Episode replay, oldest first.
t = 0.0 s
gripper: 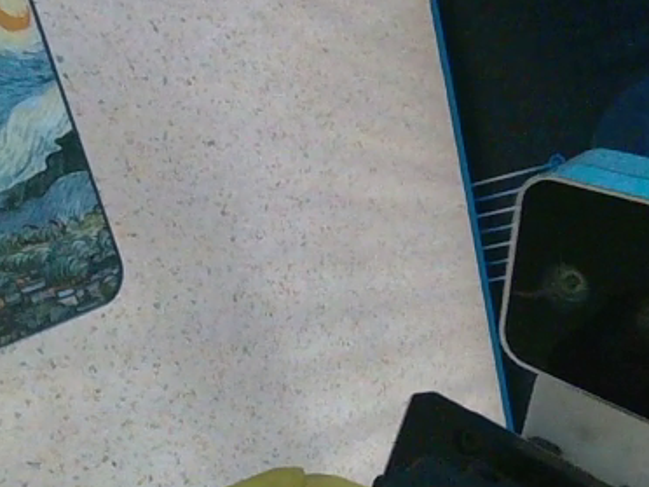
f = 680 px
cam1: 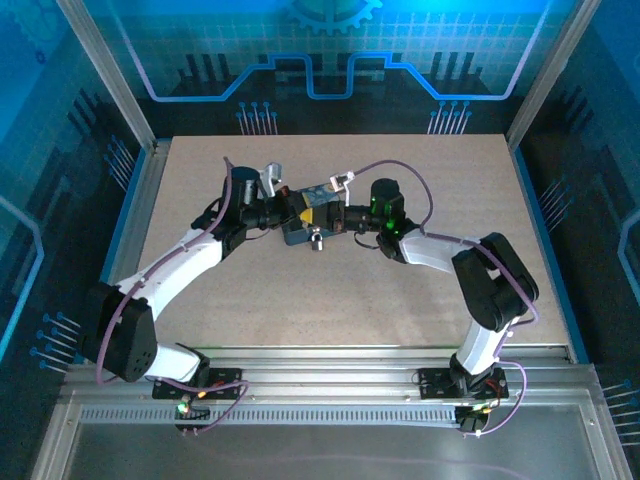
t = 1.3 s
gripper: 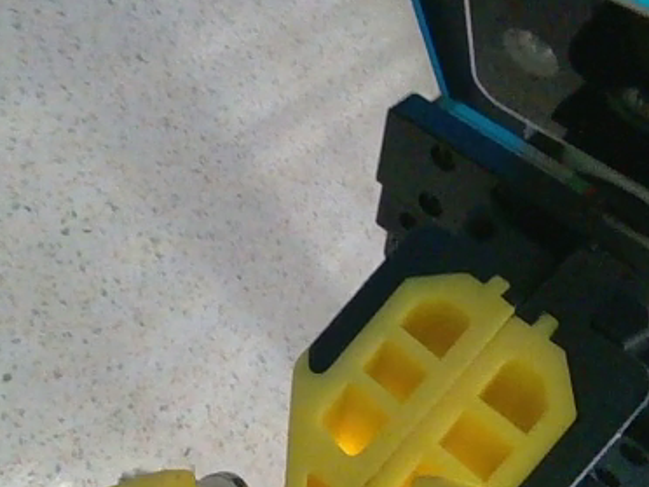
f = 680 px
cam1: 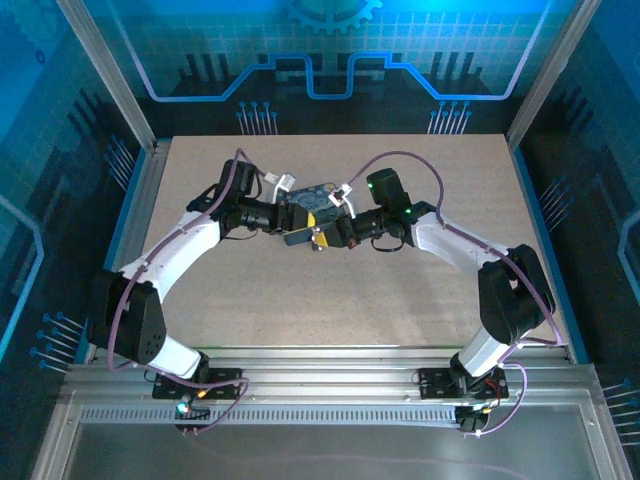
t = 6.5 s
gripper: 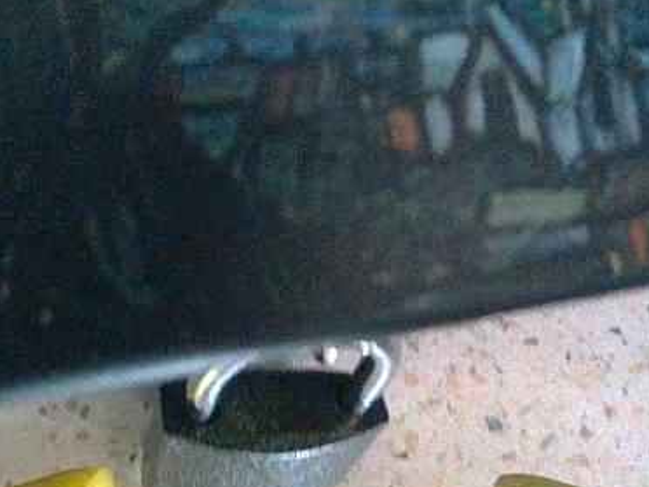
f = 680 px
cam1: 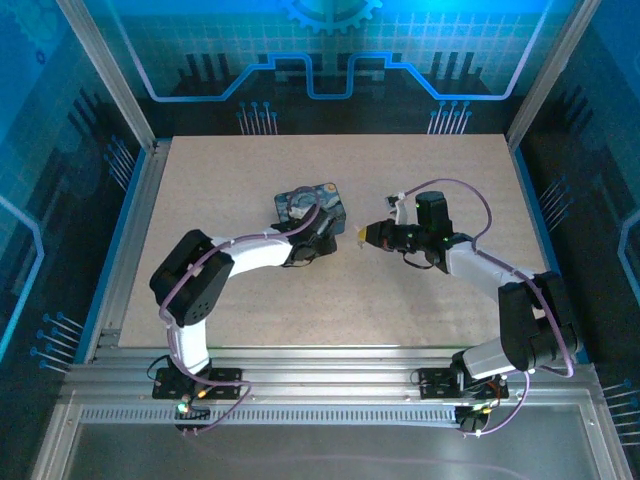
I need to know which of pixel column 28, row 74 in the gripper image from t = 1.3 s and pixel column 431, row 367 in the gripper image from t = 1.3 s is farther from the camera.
pixel column 28, row 74 in the gripper image from t = 1.3 s

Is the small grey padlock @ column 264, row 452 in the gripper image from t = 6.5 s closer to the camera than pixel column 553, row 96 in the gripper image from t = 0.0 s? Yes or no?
yes

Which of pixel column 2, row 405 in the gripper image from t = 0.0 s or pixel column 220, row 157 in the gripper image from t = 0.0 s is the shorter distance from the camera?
pixel column 2, row 405 in the gripper image from t = 0.0 s

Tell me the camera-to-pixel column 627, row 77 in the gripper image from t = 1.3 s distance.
0.094 metres

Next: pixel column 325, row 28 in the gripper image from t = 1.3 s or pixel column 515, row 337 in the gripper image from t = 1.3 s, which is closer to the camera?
pixel column 515, row 337 in the gripper image from t = 1.3 s

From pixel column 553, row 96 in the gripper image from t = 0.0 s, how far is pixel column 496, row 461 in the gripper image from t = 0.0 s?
0.666 metres

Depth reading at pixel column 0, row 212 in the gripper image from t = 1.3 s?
0.281 metres

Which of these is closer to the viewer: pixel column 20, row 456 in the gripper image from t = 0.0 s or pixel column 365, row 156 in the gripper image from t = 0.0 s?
pixel column 20, row 456 in the gripper image from t = 0.0 s

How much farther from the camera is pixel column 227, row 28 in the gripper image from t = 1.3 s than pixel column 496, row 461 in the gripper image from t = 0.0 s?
0.284 metres

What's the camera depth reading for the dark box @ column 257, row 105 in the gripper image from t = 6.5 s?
0.042 metres

